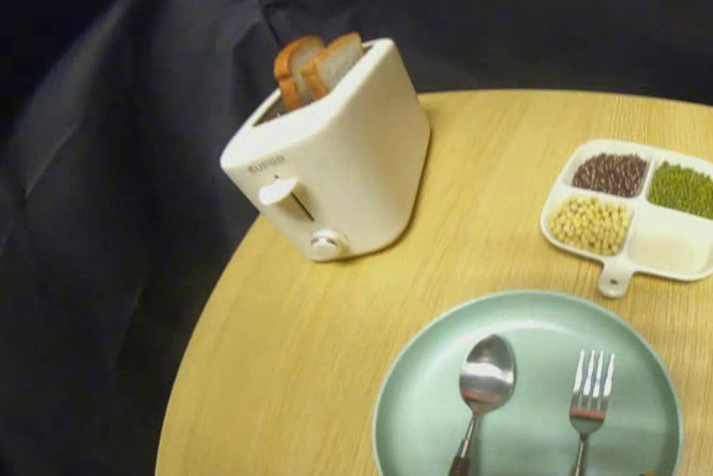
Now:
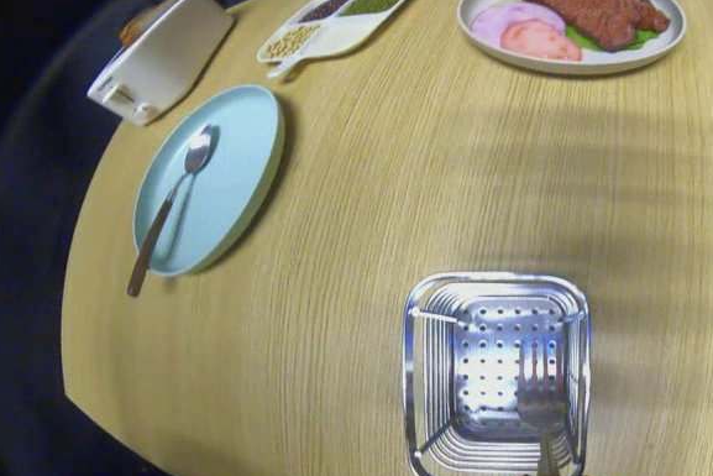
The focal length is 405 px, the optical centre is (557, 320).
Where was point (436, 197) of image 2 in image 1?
out of view
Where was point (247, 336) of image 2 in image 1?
out of view
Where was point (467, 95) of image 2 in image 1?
out of view
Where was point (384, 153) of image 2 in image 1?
out of view
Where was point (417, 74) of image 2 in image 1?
out of view
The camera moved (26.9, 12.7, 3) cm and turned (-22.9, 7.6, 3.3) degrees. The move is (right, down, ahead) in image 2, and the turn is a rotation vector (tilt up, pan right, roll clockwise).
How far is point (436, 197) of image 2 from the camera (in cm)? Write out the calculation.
In image 1: out of view, so can't triangulate
Depth by eye ≈ 27.0 cm
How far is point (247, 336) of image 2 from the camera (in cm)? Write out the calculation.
In image 1: out of view, so can't triangulate
Depth by eye ≈ 26.3 cm
